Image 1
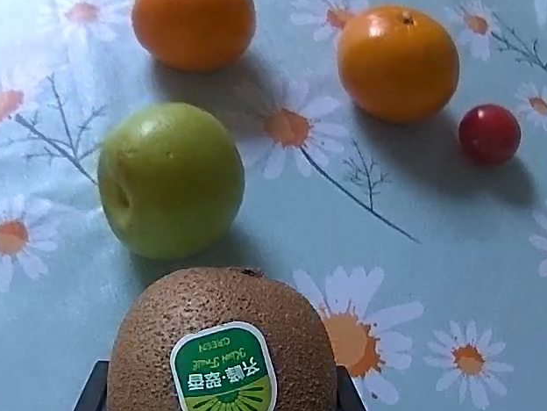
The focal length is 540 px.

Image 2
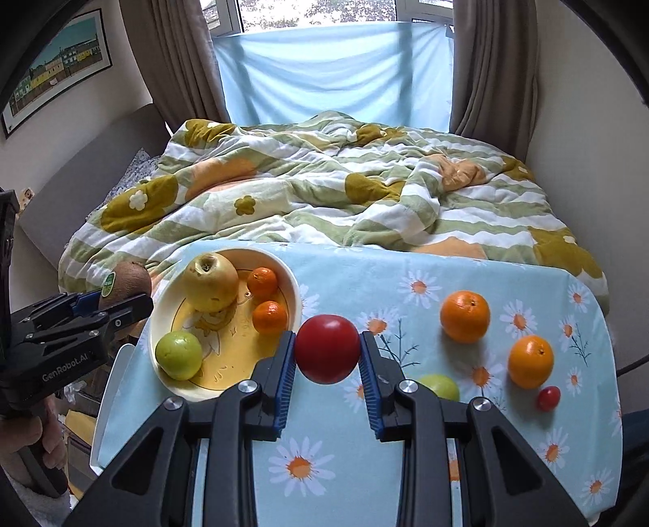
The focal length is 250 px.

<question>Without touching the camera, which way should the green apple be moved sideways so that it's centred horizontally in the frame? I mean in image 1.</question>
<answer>Right.</answer>
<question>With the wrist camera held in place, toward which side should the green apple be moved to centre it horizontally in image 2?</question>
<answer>Right.</answer>
